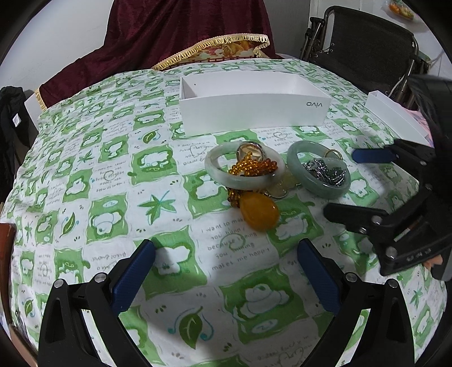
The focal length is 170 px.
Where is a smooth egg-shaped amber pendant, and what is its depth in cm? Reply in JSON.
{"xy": [259, 211], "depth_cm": 11.7}
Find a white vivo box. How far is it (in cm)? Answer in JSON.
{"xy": [222, 101], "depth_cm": 15.7}
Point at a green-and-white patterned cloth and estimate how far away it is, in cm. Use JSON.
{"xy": [112, 174], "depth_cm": 14.7}
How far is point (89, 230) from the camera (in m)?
0.111
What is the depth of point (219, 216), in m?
0.126
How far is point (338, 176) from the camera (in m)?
0.133
